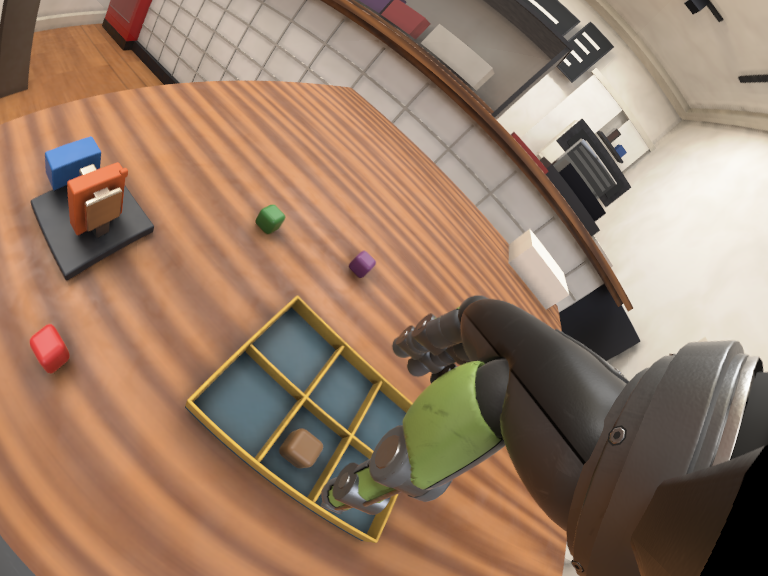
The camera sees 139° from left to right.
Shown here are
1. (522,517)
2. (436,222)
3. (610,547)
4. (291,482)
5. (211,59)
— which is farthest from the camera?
(211,59)

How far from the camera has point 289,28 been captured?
1.06m

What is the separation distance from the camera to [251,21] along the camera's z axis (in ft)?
3.52

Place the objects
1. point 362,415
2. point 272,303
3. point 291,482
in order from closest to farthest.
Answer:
1. point 291,482
2. point 362,415
3. point 272,303

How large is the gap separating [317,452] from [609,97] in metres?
3.95

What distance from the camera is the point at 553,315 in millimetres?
923

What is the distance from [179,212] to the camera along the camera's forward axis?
28.1 cm

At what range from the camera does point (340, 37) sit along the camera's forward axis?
3.371 feet

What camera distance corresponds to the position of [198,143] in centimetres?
34.7

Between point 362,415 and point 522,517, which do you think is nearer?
point 362,415

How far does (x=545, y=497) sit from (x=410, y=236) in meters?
0.53

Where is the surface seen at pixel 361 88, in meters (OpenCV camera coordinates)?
(-0.093, -0.825, 1.125)

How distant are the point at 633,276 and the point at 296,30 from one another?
2411 mm

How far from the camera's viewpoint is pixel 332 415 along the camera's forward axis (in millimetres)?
273

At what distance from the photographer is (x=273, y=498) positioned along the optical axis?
7.87 inches

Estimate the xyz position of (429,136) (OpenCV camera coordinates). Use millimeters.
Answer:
(179, -598, 1139)

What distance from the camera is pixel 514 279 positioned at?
830 mm

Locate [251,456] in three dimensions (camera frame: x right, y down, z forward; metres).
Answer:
(-0.095, 0.121, 0.191)

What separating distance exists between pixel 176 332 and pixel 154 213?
13.5 cm

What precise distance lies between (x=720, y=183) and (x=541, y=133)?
6.681 feet

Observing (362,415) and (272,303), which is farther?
(272,303)

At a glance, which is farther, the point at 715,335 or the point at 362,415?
the point at 715,335

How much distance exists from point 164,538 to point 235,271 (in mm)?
251
